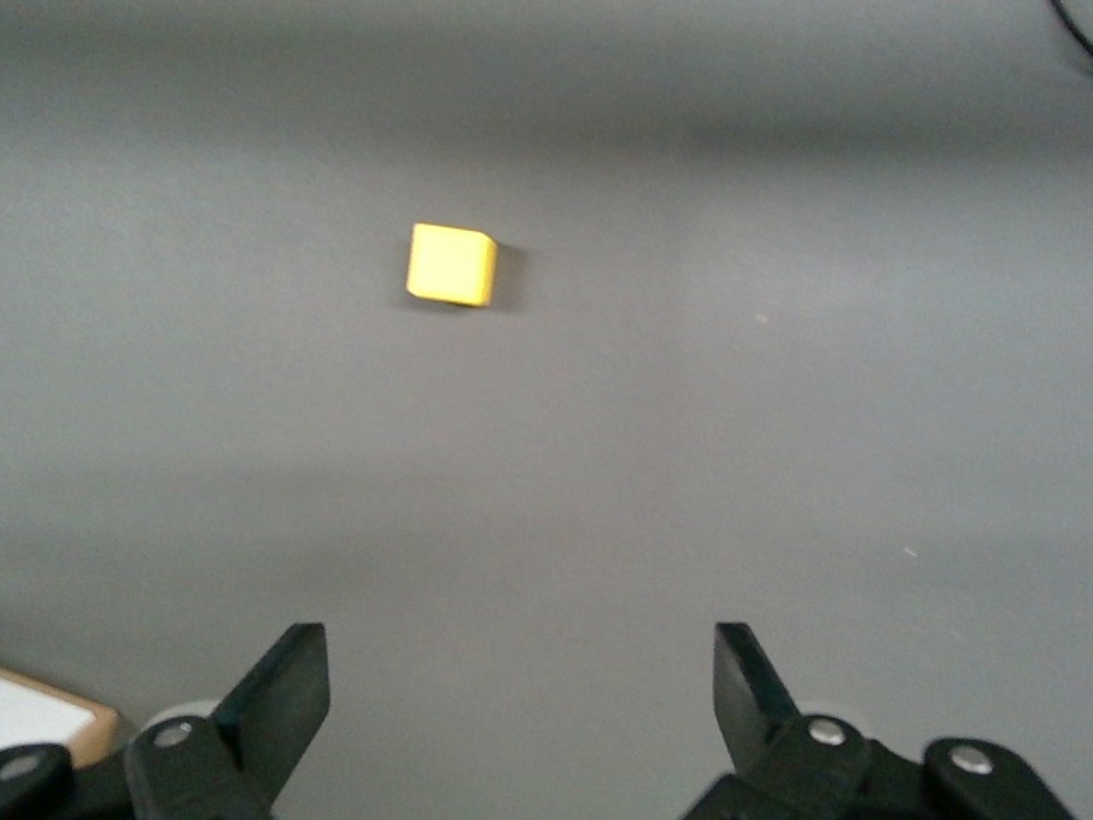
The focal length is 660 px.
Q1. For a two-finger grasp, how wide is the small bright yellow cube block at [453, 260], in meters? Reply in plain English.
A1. The breadth of the small bright yellow cube block at [453, 260] is about 0.061 meters.

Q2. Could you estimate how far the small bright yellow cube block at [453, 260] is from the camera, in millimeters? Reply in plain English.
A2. Measured from the camera, the small bright yellow cube block at [453, 260] is 470 millimeters away.

